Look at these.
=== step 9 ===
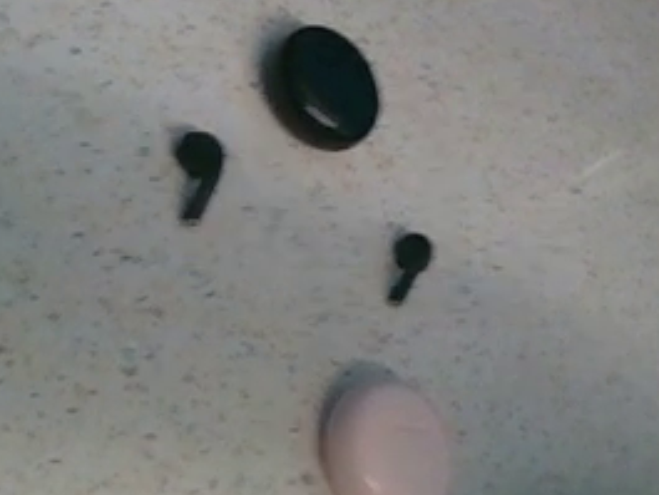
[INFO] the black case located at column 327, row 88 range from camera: 0.357 m
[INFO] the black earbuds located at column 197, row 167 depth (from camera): 0.317 m
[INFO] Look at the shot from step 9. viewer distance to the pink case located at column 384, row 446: 0.315 m
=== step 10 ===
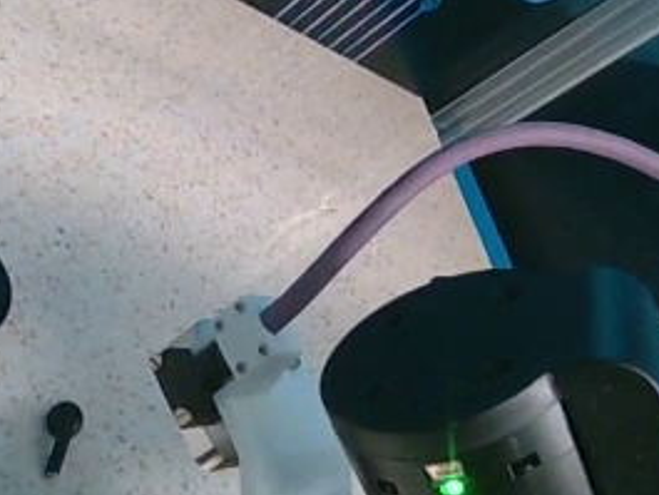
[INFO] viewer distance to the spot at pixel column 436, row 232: 0.818 m
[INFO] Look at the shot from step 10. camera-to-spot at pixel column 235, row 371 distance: 0.277 m
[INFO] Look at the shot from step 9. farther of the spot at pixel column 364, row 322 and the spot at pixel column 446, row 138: the spot at pixel column 446, row 138
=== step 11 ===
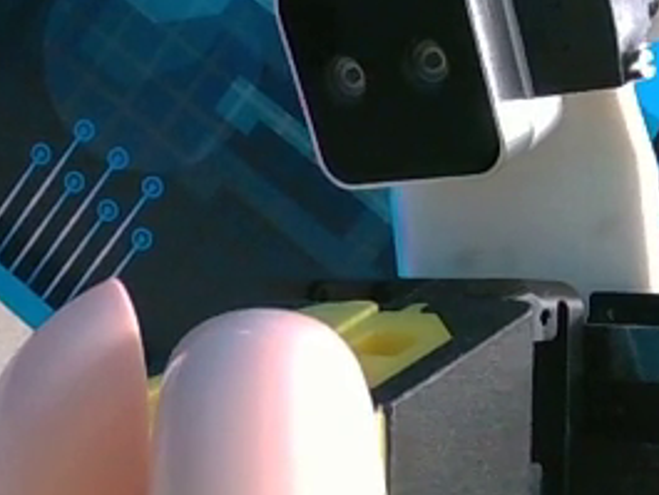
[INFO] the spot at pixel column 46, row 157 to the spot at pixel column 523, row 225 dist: 0.658 m
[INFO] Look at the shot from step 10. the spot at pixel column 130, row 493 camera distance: 0.417 m
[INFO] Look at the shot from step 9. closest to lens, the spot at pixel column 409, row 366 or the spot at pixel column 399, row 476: the spot at pixel column 399, row 476
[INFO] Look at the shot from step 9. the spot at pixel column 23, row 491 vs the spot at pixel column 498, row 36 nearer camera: the spot at pixel column 23, row 491
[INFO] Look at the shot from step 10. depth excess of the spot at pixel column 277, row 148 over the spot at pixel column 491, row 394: 0.491 m
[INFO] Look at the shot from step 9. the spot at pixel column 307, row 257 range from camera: 0.348 m
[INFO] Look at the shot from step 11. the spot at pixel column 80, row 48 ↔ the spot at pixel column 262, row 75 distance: 0.151 m
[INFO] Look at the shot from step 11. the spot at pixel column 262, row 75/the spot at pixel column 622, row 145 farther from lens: the spot at pixel column 262, row 75
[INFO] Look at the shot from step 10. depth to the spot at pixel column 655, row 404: 0.182 m
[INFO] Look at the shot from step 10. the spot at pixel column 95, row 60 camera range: 0.554 m
